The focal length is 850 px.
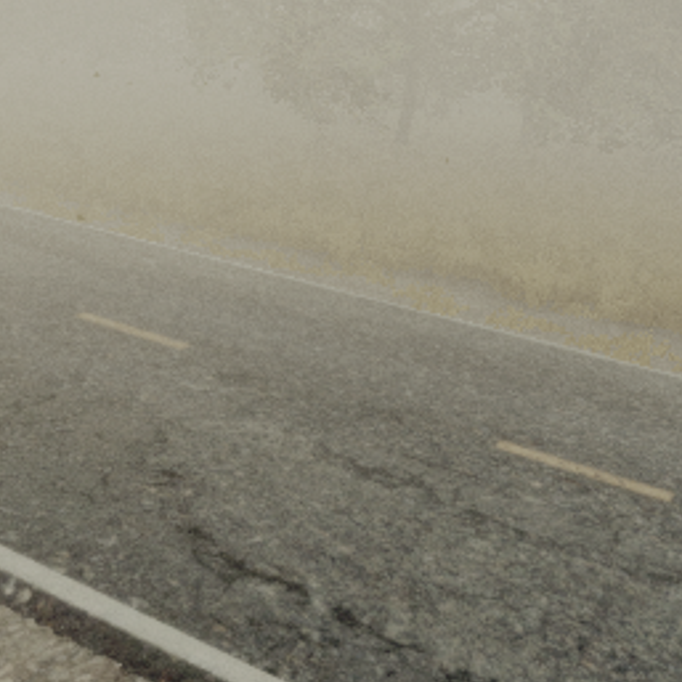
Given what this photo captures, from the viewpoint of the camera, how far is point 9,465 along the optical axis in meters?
6.42

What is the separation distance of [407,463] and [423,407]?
1217 millimetres

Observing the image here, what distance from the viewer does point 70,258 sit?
11868mm

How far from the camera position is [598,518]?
21.1 ft

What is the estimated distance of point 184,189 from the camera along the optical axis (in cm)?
1748

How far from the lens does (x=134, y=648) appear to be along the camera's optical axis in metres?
4.76

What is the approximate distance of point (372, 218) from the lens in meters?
15.4

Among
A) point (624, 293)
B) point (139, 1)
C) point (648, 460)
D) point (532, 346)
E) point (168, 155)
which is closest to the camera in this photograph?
point (648, 460)

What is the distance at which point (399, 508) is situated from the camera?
6315 millimetres

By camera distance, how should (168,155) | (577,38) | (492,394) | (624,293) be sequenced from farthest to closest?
(577,38) > (168,155) > (624,293) > (492,394)

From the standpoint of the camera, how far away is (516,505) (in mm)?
6513

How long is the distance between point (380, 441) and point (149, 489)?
209cm

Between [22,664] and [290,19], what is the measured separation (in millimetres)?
18695

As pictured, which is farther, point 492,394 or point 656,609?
point 492,394

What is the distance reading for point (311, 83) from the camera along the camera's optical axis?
75.1 feet

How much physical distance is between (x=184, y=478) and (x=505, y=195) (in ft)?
53.6

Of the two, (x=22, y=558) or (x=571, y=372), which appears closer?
(x=22, y=558)

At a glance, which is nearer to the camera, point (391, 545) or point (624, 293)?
point (391, 545)

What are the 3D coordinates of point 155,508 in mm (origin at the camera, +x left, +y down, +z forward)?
(1348, 1236, 6043)

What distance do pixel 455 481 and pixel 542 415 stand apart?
187cm

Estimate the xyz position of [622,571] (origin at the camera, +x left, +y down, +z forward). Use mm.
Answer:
(-1957, 1629, 5781)

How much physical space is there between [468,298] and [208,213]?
536 cm

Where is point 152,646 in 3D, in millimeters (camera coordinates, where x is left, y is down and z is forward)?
(1097, 1789, 4758)
